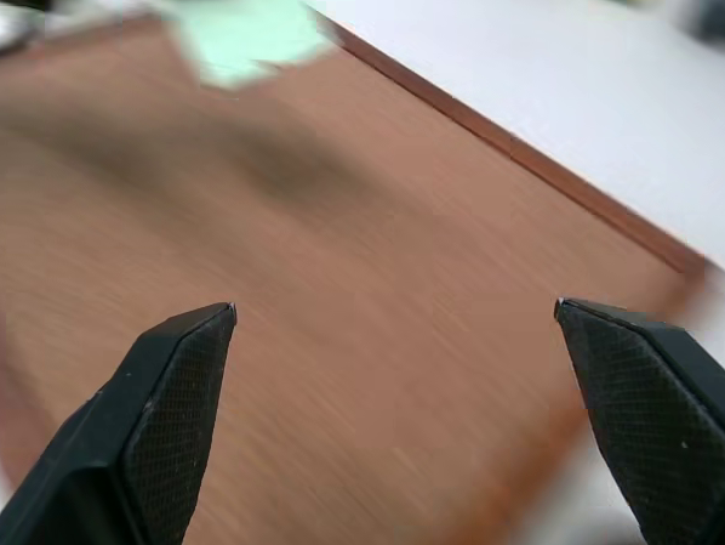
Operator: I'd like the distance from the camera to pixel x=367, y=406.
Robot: 180mm
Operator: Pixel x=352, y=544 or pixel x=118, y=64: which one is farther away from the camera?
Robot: pixel x=118, y=64
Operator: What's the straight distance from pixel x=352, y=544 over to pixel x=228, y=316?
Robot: 94mm
